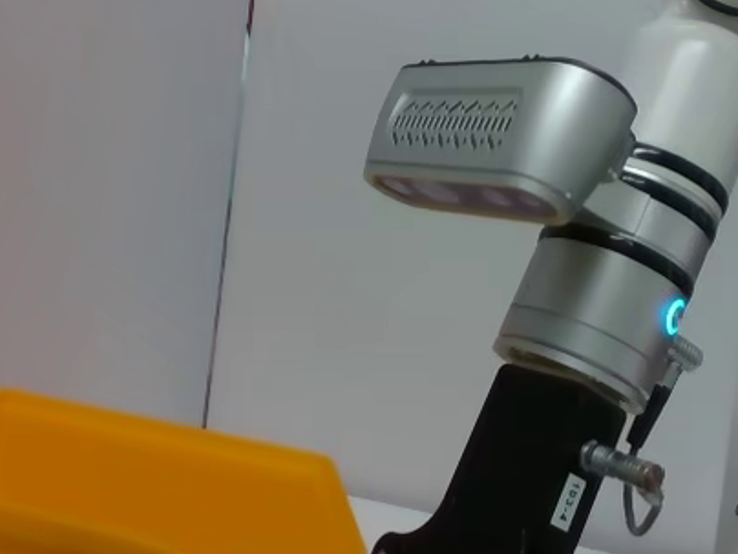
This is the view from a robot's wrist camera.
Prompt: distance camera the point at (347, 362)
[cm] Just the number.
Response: 87

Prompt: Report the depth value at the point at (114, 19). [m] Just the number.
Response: 0.72

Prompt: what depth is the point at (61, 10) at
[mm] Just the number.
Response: 670

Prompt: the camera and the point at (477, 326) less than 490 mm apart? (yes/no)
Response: no

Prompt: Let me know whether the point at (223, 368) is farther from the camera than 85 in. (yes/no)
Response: no

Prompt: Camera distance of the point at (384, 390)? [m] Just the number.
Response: 0.87

